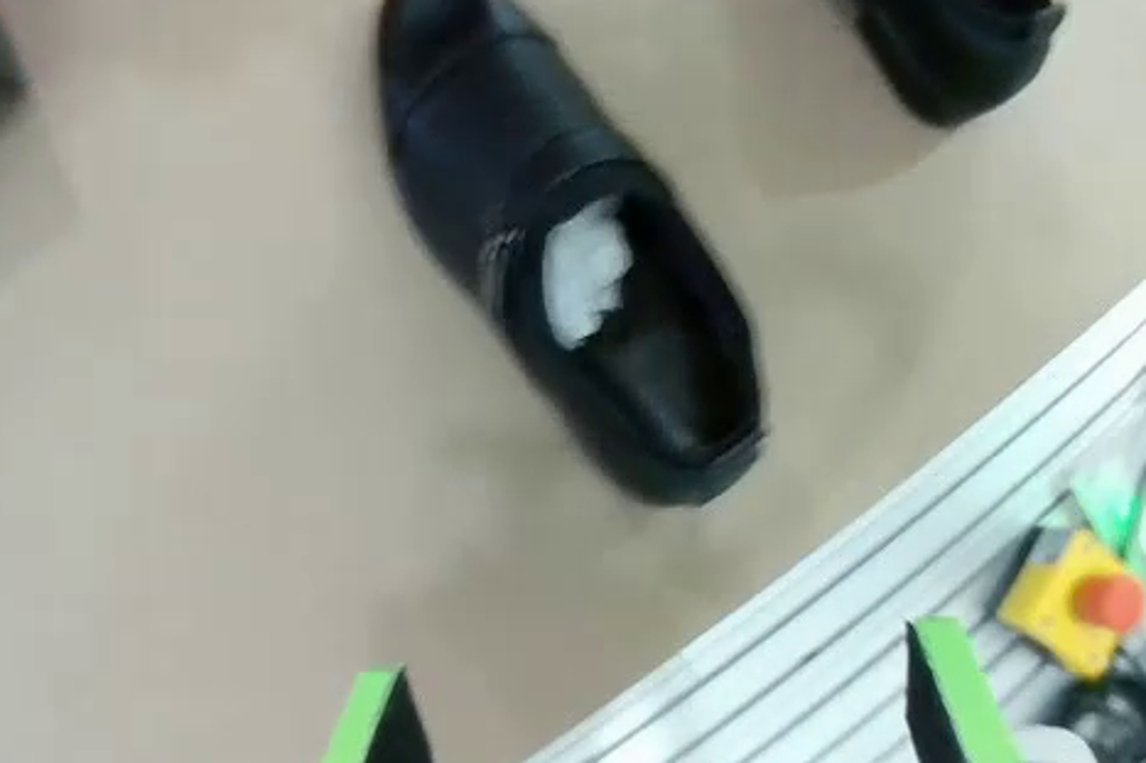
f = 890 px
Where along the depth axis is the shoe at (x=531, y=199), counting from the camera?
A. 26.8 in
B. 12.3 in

B.

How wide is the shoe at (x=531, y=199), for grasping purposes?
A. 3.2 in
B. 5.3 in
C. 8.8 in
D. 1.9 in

A.

